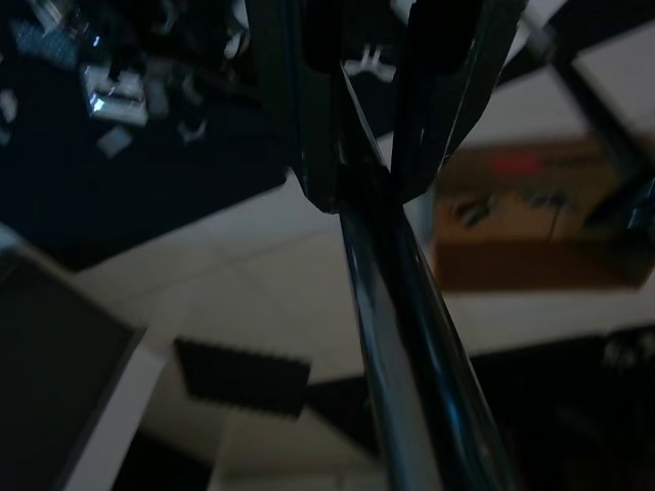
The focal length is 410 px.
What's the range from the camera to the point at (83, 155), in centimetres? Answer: That's 86.3 centimetres.
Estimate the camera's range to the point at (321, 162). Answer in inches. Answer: 3.2 inches from the camera.
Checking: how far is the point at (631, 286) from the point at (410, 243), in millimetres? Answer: approx 936 millimetres
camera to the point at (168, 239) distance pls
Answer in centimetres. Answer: The point at (168, 239) sits about 103.8 centimetres away.
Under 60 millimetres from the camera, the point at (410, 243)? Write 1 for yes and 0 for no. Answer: 0
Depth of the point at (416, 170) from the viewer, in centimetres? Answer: The camera is 9.1 centimetres from the point at (416, 170).
